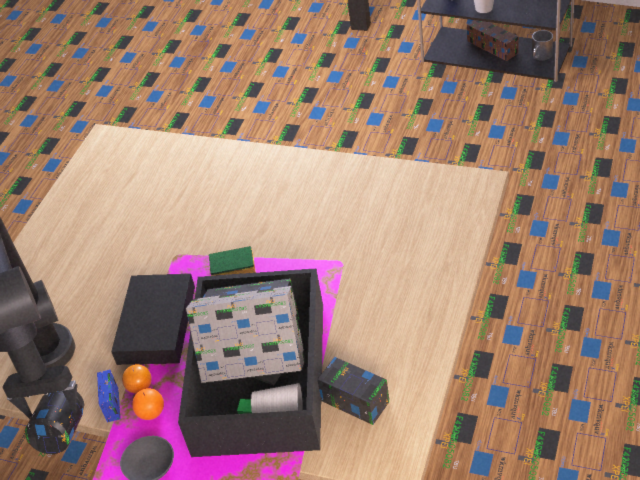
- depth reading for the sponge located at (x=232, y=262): 243 cm
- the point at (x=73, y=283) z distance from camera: 251 cm
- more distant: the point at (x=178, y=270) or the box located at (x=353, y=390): the point at (x=178, y=270)
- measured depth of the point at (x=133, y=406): 217 cm
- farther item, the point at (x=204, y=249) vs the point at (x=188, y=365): the point at (x=204, y=249)
